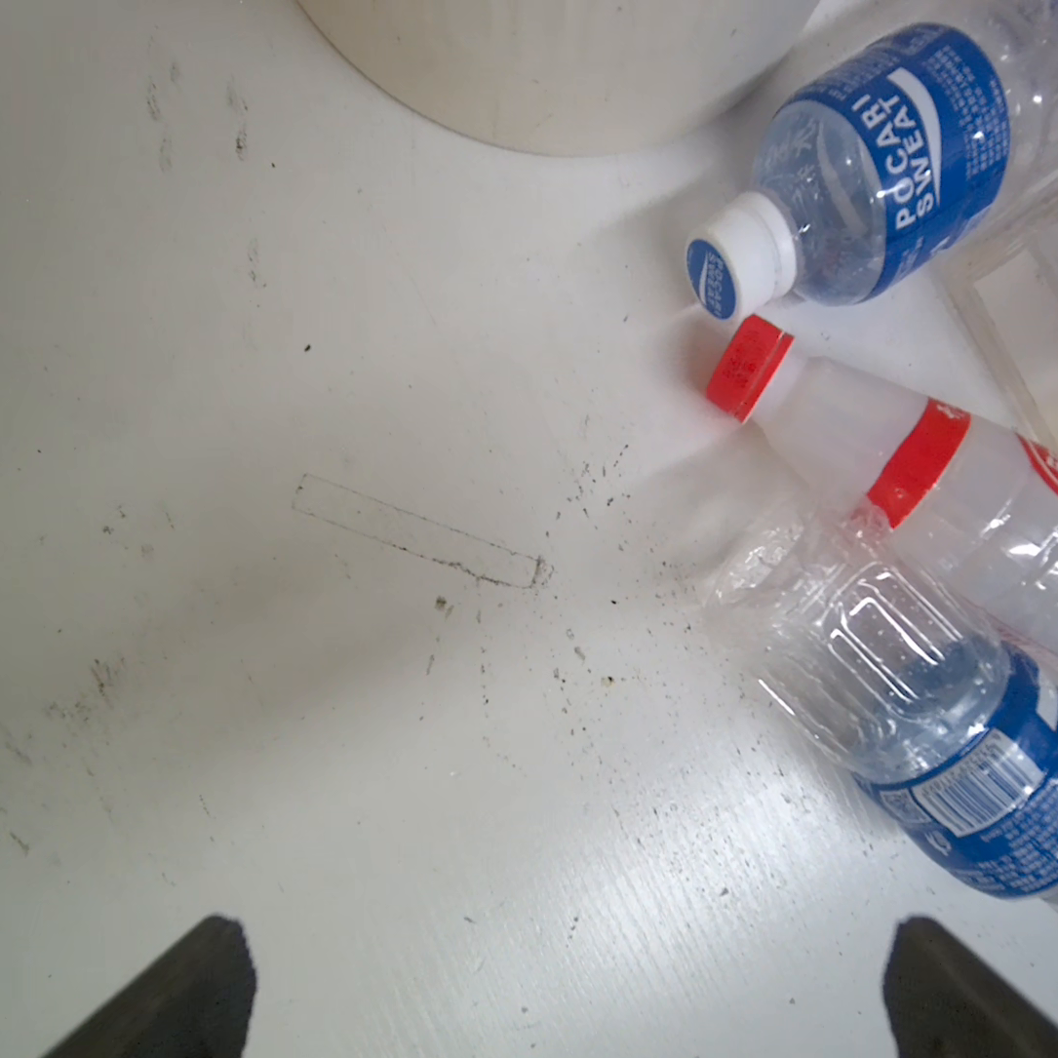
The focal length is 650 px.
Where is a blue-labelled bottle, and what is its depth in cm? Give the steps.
Location: (954, 733)
Edge pixels: (881, 805), (1026, 656)
Size in pixels = sqrt((1026 - 881)^2 + (805 - 656)^2) = 208 px
Physical size: about 5.7 cm
Distance = focal length * physical size / size in pixels = 650 * 5.7 / 208 = 17.8 cm
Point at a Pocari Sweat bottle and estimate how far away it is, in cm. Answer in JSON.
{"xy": [973, 119], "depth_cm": 18.2}
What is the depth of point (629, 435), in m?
0.230
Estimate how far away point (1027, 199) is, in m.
0.206
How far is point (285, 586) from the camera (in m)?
0.215
